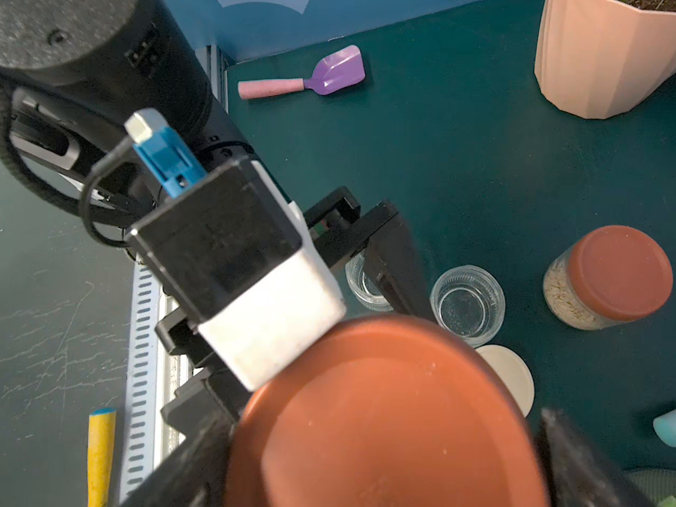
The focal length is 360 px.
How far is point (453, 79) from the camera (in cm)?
56.3
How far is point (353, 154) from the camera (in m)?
0.538
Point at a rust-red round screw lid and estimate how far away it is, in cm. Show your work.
Location: (374, 408)
Endpoints: (233, 443), (532, 443)
Apparent span = 532 - 233 = 299 px
Real span ≈ 6.6 cm
Depth = focal length × real span / apparent span = 360 × 6.6 / 299 = 7.9 cm
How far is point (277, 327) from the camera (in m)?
0.079
